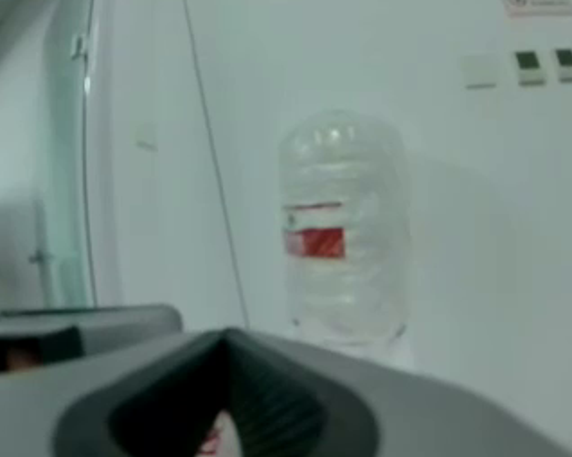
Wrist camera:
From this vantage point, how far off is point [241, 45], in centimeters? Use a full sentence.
Point [241, 45] appears at a camera distance of 73.0 centimeters.
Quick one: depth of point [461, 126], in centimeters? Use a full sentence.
Seen from the camera, point [461, 126] lies at a depth of 61.4 centimeters.
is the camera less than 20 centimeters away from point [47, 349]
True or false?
True
